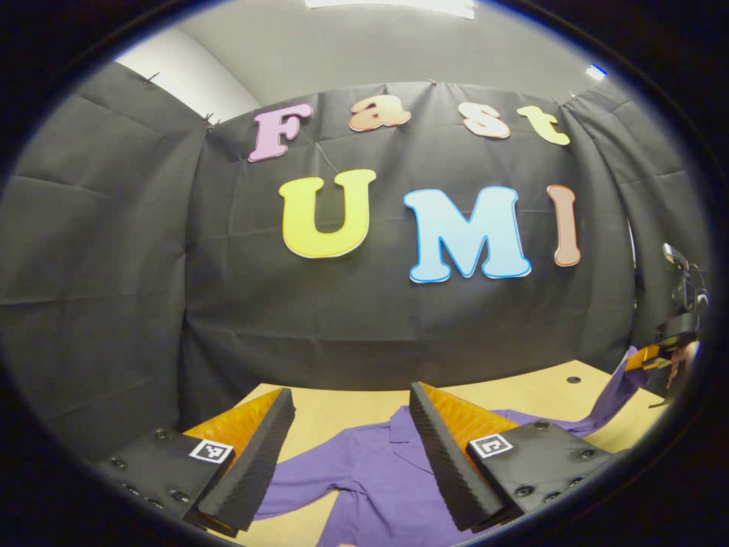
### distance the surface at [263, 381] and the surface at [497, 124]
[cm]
149.3 centimetres

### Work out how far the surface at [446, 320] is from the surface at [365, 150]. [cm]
74.7 centimetres

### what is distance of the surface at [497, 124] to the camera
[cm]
69.5 centimetres

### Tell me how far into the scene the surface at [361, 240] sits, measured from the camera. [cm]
79.4 centimetres

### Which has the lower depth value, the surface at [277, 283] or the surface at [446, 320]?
the surface at [446, 320]

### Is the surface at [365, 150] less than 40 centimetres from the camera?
no

